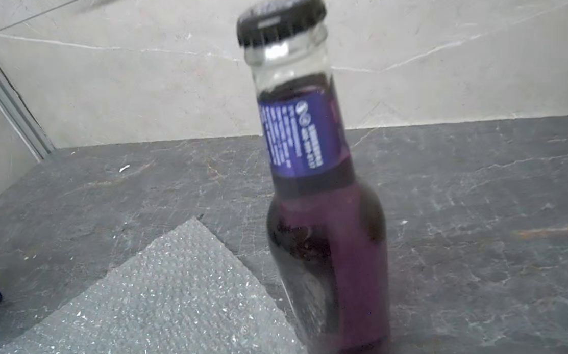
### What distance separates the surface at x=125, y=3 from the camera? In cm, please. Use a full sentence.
The surface at x=125, y=3 sits 51.3 centimetres from the camera.

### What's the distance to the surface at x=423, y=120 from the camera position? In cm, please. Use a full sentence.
The distance from the camera to the surface at x=423, y=120 is 45.3 centimetres.

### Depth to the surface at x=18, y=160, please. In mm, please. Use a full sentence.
The distance between the lens and the surface at x=18, y=160 is 732 millimetres.

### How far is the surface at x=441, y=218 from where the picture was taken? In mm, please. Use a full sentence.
Relative to the camera, the surface at x=441, y=218 sits at a depth of 315 millimetres.

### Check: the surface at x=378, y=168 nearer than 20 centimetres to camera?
No.

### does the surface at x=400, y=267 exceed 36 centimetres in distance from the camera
No.

